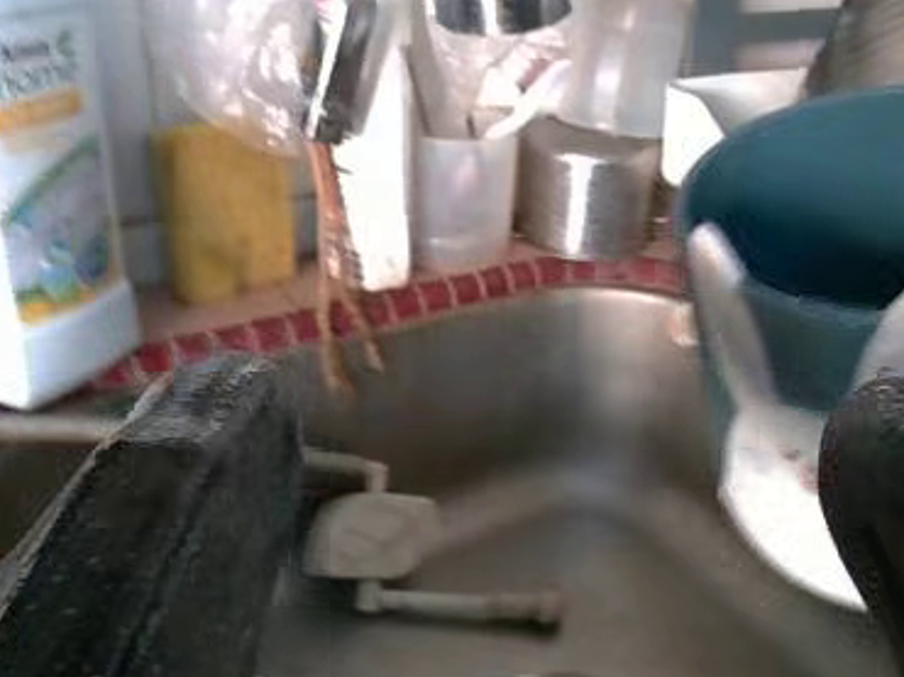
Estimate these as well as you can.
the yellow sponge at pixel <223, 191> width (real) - 7 centimetres
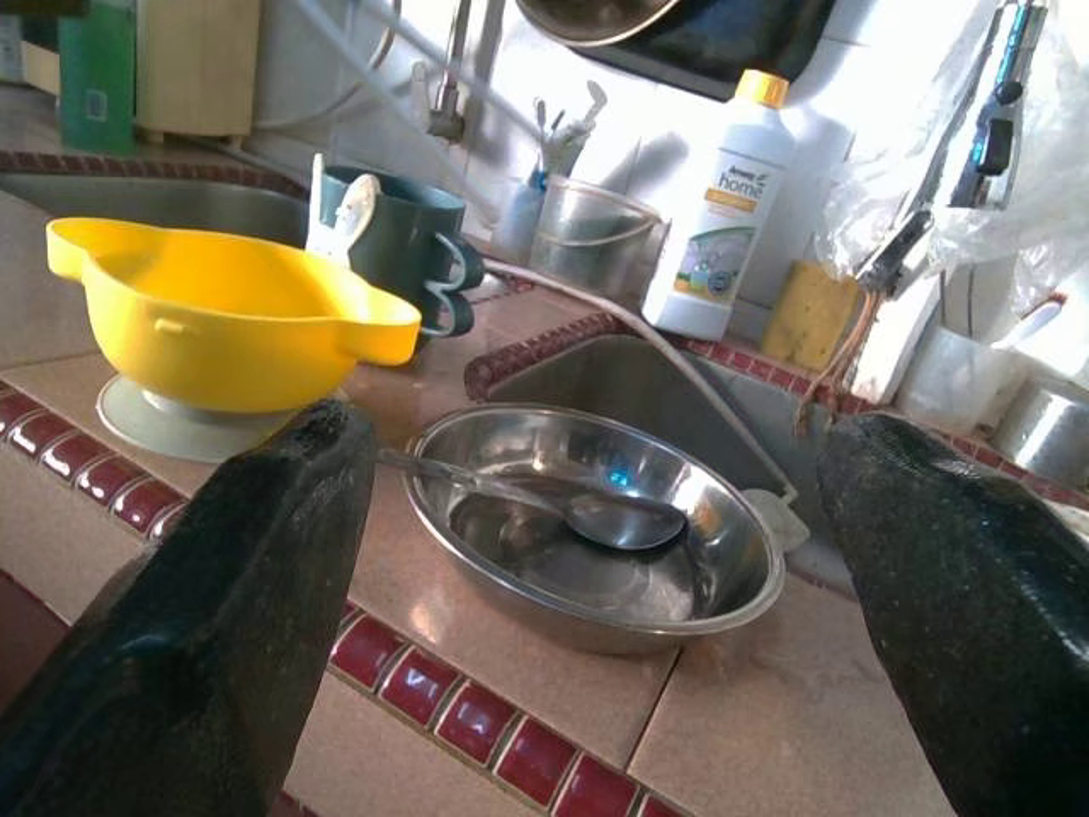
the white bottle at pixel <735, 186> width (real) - 7 centimetres
